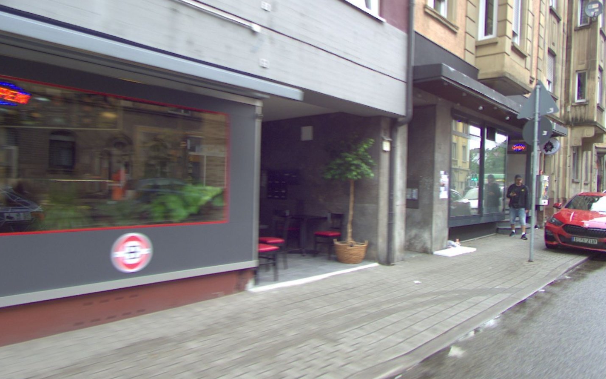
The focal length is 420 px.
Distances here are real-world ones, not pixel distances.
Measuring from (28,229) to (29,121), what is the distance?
3773mm

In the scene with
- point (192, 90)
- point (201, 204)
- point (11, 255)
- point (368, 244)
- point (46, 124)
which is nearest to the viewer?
point (11, 255)

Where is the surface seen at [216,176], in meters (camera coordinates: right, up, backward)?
(-1.12, 0.16, -5.38)

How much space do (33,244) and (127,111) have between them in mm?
4067

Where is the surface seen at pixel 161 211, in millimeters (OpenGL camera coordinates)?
(-1608, -239, -4663)

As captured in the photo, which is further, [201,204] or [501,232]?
[501,232]

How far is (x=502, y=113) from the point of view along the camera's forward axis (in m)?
11.9

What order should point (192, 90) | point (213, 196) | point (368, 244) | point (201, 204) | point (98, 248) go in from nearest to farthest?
point (98, 248)
point (192, 90)
point (213, 196)
point (201, 204)
point (368, 244)

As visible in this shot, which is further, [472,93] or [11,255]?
[472,93]

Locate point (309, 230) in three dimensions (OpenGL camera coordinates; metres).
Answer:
(0.13, -0.84, -9.06)

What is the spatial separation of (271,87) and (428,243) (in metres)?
6.33

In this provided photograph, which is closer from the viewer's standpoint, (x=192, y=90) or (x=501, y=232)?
(x=192, y=90)

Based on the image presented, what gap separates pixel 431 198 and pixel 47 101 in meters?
7.80

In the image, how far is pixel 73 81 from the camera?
3.72 m

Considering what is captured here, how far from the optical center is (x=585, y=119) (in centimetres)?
1930

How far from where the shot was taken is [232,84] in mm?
4161

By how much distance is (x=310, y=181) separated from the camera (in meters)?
9.08

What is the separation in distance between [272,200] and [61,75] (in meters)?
6.48

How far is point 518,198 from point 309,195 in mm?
7277

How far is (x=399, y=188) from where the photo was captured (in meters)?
8.27

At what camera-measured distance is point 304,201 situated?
364 inches

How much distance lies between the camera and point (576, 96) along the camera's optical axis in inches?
773

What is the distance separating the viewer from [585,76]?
21.8 meters
